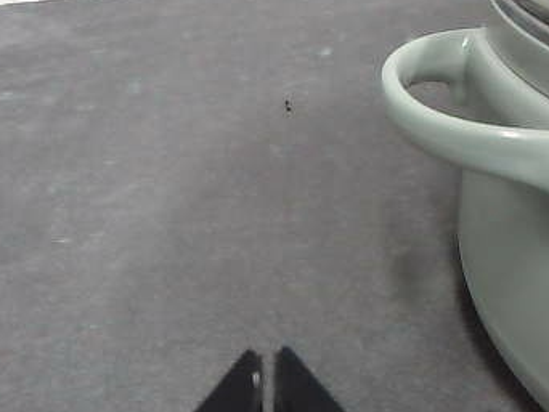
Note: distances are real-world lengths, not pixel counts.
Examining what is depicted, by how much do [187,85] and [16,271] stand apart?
0.213 m

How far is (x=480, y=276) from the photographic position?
0.821 feet

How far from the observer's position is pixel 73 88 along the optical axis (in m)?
0.544

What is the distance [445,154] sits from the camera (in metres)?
0.179

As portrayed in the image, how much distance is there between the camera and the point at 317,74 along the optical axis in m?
0.514

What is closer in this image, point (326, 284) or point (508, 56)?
point (508, 56)

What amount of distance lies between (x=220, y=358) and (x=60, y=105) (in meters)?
0.296

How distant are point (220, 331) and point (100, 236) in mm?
103

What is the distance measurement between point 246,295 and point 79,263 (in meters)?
0.091

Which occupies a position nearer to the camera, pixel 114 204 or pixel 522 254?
pixel 522 254

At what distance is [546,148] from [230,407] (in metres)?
0.101

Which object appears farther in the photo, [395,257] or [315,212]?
[315,212]

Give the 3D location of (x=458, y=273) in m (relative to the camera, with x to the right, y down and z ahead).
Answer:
(0.081, 0.030, 0.321)

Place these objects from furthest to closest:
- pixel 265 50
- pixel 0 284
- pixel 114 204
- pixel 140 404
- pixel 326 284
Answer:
pixel 265 50 → pixel 114 204 → pixel 0 284 → pixel 326 284 → pixel 140 404

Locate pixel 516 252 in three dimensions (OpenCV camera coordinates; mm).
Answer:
(71, 14, 214)

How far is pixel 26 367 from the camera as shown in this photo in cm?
30.4

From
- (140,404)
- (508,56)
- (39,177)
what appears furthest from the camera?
(39,177)

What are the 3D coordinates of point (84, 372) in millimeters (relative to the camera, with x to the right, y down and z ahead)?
(-77, 68, 298)

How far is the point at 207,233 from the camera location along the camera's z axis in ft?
1.209

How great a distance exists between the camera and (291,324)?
30.7 centimetres

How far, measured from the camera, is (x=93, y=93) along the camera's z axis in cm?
53.4

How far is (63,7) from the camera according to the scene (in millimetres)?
727

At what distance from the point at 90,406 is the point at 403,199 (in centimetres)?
18.2
